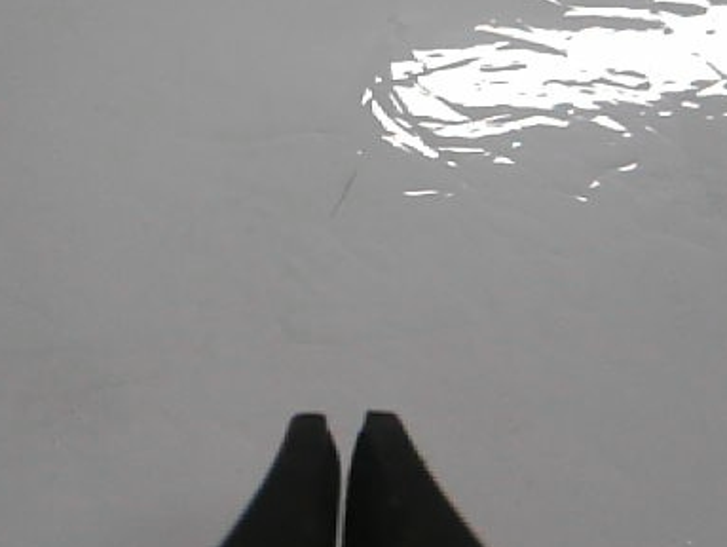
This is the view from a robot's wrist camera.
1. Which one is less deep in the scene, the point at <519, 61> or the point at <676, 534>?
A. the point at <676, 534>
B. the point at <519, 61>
A. the point at <676, 534>
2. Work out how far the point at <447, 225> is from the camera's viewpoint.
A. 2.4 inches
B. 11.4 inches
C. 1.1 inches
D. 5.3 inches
B. 11.4 inches
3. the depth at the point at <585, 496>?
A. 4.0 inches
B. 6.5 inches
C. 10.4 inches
C. 10.4 inches
